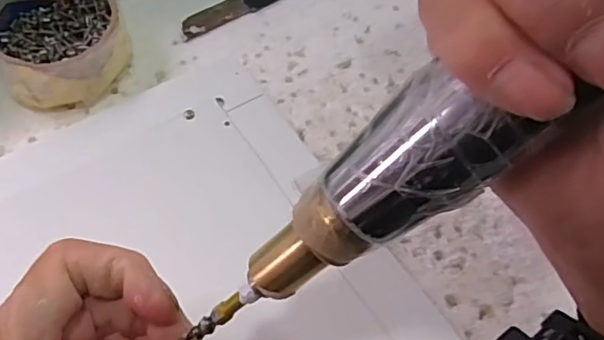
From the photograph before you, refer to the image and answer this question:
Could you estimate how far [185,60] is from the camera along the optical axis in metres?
0.369

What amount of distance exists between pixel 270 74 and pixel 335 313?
0.516ft

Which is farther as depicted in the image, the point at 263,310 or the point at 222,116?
the point at 222,116

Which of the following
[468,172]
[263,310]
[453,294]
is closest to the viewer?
[468,172]

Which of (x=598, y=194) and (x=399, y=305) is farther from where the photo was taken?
(x=399, y=305)

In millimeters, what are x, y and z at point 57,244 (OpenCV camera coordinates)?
(-95, 29, 209)

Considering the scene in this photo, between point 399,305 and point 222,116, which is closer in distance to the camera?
point 399,305

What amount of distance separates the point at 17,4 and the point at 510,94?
0.329 meters

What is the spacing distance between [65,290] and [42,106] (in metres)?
0.174

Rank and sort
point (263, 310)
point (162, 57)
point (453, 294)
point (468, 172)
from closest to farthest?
point (468, 172), point (263, 310), point (453, 294), point (162, 57)

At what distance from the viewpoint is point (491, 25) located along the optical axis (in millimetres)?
124

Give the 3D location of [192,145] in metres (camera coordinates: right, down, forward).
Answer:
(-0.064, -0.014, 0.326)

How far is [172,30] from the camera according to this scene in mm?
378

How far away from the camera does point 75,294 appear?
0.670ft

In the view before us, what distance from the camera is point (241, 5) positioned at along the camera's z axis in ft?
1.287

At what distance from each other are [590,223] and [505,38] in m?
0.065

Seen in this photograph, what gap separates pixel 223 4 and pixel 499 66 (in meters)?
0.301

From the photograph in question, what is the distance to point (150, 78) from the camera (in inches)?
14.11

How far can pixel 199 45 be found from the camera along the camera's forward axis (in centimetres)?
37.5

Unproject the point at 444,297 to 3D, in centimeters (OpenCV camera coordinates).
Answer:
(6.9, 6.3, 30.2)

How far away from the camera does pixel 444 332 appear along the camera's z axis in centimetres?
27.7

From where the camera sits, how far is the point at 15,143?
32.3cm

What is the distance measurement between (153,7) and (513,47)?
12.44 inches
